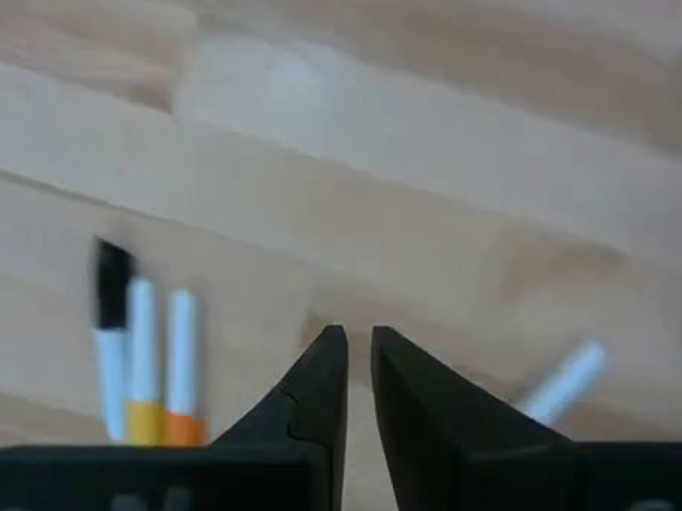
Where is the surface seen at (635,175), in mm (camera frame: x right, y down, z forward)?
(123, -34, 209)

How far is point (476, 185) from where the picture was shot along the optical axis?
20.7 centimetres

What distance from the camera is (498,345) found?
0.212 m

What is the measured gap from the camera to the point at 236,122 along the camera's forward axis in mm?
200

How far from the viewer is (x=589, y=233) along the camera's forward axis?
0.689 ft

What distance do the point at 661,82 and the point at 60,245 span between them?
0.263 meters

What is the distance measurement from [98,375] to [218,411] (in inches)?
2.18

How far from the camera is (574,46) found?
0.670ft

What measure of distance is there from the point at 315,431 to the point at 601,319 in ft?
0.624

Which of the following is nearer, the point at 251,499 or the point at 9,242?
the point at 251,499

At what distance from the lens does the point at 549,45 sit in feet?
0.668

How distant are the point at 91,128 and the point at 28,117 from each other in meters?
0.027

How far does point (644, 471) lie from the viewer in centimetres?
3.7

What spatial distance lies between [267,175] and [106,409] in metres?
0.122

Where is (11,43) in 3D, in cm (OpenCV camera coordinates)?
(-14.0, -9.0, 19.4)

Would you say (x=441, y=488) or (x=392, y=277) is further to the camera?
(x=392, y=277)

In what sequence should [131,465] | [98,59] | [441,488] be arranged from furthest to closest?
[98,59] > [441,488] > [131,465]

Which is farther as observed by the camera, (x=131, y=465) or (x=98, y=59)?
(x=98, y=59)

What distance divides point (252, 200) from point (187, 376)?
0.079 metres

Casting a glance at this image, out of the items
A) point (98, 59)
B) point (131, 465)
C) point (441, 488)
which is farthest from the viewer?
point (98, 59)

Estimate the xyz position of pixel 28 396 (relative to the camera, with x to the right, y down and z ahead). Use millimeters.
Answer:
(-139, 63, 205)

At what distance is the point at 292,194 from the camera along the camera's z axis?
0.204 metres

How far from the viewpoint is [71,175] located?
199mm
